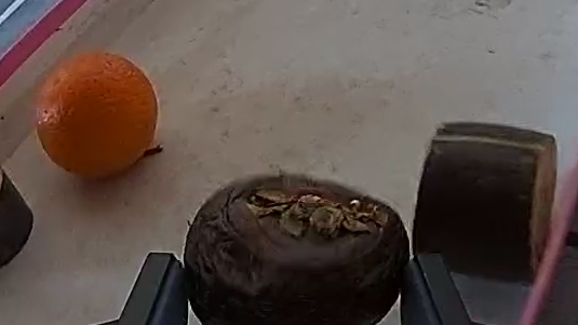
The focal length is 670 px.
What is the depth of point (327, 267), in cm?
11.0
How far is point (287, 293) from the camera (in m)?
0.108
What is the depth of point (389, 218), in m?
0.119
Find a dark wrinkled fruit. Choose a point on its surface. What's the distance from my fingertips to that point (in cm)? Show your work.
Where the fingertips would meet: pixel (298, 276), depth ≈ 12.9 cm
Dark wrinkled fruit: pixel (292, 262), depth ≈ 11.0 cm
Ahead = object depth - fingertip depth = 11.0 - 12.9 = -1.9 cm
Right of the fingertips ≈ -0.1 cm
Down from the fingertips ≈ -0.8 cm
Total distance = √(ahead² + right² + down²) = √((-1.9)² + (-0.1)² + (-0.8)²) = 2.1 cm
